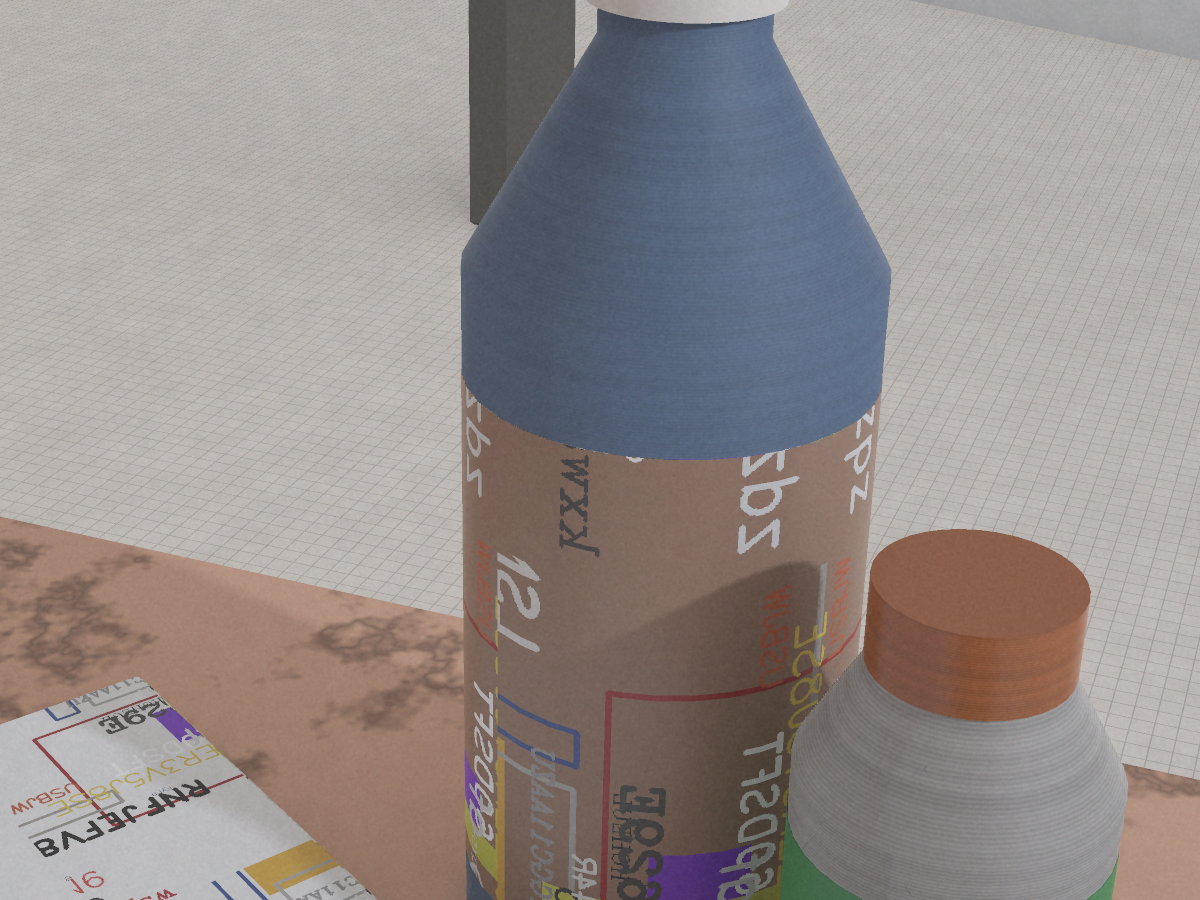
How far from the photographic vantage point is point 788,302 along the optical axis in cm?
29.6

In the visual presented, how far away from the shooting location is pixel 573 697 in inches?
12.66

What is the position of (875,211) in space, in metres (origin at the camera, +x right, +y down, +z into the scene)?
(0.384, -0.333, 2.892)

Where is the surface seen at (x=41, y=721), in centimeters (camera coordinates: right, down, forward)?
(-10.7, 5.2, 39.6)

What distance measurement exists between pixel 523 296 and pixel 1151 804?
0.606ft

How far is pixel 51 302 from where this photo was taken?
2.53 meters

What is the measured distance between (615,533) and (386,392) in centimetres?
202.9

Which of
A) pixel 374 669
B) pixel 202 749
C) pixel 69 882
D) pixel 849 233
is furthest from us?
pixel 374 669

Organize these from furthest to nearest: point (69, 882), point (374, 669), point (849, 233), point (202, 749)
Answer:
point (374, 669) > point (202, 749) > point (69, 882) > point (849, 233)

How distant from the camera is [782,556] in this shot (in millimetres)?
312

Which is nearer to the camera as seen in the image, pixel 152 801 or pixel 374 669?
pixel 152 801

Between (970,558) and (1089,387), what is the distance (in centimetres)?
214.4

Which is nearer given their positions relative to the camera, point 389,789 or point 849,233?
point 849,233

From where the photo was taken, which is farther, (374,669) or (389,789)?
(374,669)

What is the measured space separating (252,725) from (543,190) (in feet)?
0.55

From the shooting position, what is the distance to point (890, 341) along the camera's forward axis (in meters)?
2.48

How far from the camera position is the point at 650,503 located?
0.30 metres

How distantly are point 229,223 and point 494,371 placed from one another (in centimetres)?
254.9

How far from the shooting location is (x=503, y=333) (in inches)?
11.98

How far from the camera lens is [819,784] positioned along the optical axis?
0.950 ft

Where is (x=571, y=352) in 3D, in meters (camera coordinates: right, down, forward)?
(-0.004, -0.014, 0.297)

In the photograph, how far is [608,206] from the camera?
0.969ft

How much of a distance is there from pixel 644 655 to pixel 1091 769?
0.226 ft
